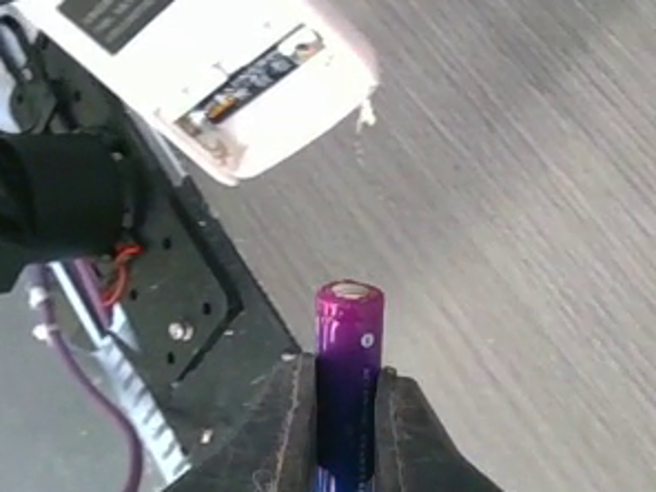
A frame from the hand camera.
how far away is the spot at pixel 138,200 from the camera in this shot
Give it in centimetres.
About 48 centimetres.
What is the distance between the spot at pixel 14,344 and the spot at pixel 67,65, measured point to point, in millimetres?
Around 183 millimetres.
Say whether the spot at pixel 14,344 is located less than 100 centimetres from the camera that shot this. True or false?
true
